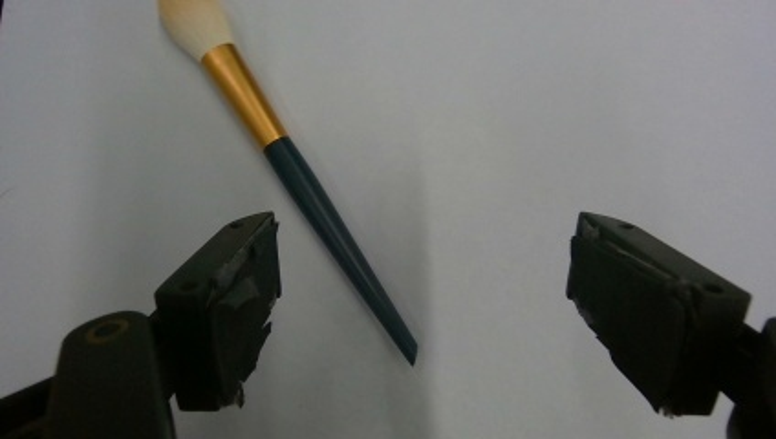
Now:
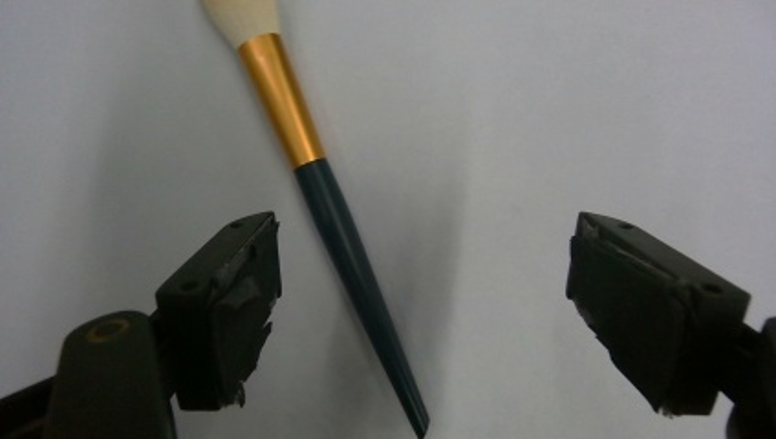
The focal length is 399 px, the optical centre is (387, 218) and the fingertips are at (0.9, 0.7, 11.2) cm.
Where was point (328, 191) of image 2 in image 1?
[299, 169]
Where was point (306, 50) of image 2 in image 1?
[259, 54]
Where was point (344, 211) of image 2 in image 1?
[319, 189]
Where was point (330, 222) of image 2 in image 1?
[309, 200]
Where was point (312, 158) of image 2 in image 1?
[276, 136]
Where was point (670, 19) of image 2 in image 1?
out of view
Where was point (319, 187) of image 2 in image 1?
[290, 165]
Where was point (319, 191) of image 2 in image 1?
[291, 169]
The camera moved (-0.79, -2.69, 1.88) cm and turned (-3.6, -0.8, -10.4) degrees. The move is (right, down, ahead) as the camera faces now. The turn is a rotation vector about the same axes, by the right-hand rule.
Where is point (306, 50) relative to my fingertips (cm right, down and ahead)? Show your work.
Same point in image 1: (259, 54)
Lens distortion: small
Corrected for the turn = (259, 54) rotated by (3.6, 0.8, 10.4) degrees = (296, 4)
Disparity in y = 4 - 50 = -46 px
Pixels from centre = 4 - 218 = -214 px
Depth = (focal length × move down - pixels from centre × move ahead) / disparity = (399 × (-2.69) - (-214) × 1.88) / (-46) = (-1073.31 - (-402.32)) / (-46) = -670.99 / (-46) = 14.6 cm
Right of the camera = (x - centre x) × depth / focal length = (306 - 387) × 14.6 / 399 = -3.0 cm
Down from the camera = (y - centre y) × depth / focal length = (50 - 218) × 14.6 / 399 = -6.1 cm
From the fingertips = (right, down, depth) - fingertips = (-3.0, -6.1, 14.6) - (0.9, 0.7, 11.2) = (-3.9, -6.8, 3.4) cm
If I closed now, would that point be between the fingertips? no
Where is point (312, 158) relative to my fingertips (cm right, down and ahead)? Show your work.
Same point in image 1: (276, 136)
Lens distortion: small
Corrected for the turn = (276, 136) rotated by (3.6, 0.8, 10.4) degrees = (299, 91)
Disparity in y = 91 - 158 = -67 px
Pixels from centre = 91 - 218 = -127 px
Depth = (focal length × move down - pixels from centre × move ahead) / disparity = (399 × (-2.69) - (-127) × 1.88) / (-67) = (-1073.31 - (-238.76)) / (-67) = -834.55 / (-67) = 12.5 cm
Right of the camera = (x - centre x) × depth / focal length = (312 - 387) × 12.5 / 399 = -2.3 cm
Down from the camera = (y - centre y) × depth / focal length = (158 - 218) × 12.5 / 399 = -1.9 cm
From the fingertips = (right, down, depth) - fingertips = (-2.3, -1.9, 12.5) - (0.9, 0.7, 11.2) = (-3.2, -2.6, 1.3) cm
If I closed now, would that point be between the fingertips? no
